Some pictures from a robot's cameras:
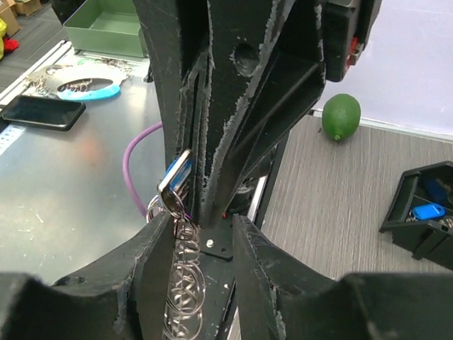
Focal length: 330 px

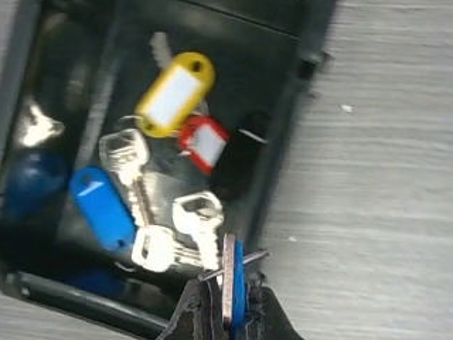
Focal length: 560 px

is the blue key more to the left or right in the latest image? Left.
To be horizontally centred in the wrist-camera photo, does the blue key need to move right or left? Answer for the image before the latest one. Left.
